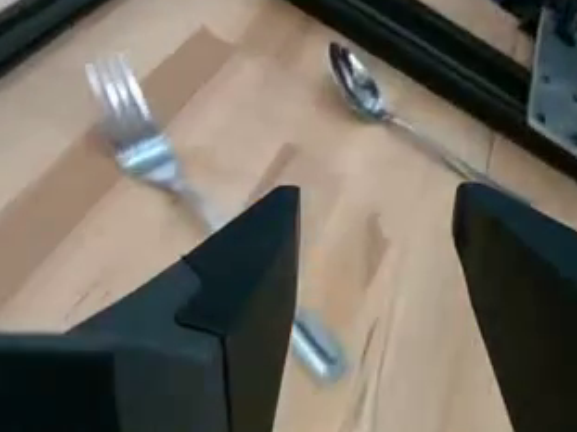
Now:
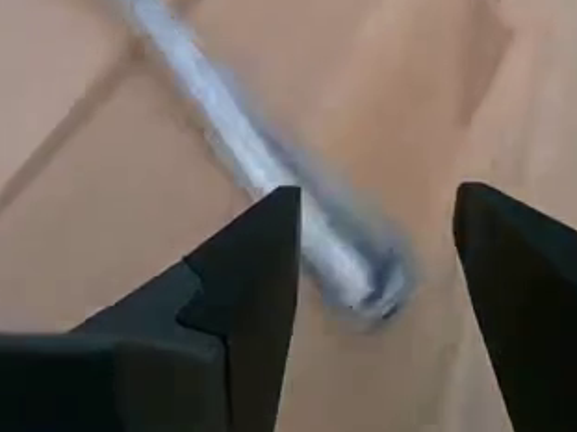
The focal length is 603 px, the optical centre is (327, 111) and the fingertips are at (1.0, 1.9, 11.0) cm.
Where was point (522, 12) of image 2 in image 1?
[393, 230]
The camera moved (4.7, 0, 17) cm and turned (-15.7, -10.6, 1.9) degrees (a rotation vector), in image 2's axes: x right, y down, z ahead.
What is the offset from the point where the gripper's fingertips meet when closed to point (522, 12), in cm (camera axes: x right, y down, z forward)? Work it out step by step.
Match in image 1: (393, 230)
Lens distortion: small
Without the rotation = (393, 230) rotated by (15.7, 10.6, -1.9) degrees = (510, 60)
Shift in y = 60 − 12 = 48 px
Pixels from centre = 60 − 111 = -51 px
Depth = (focal length × move down − pixels from centre × move ahead) / shift = (603 × 0 − (-51) × 17) / 48 = (0 − (-867)) / 48 = 867 / 48 = 18.1 cm
Right of the camera = (x − centre x) × depth / focal length = (522 − 327) × 18.1 / 603 = 5.9 cm
Down from the camera = (y − centre y) × depth / focal length = (12 − 111) × 18.1 / 603 = -3.0 cm
From the fingertips = (right, down, depth) − fingertips = (5.9, -3.0, 18.1) − (1.0, 1.9, 11.0) = (4.9, -4.9, 7.1) cm
If I closed now, would that point be between the fingertips? no
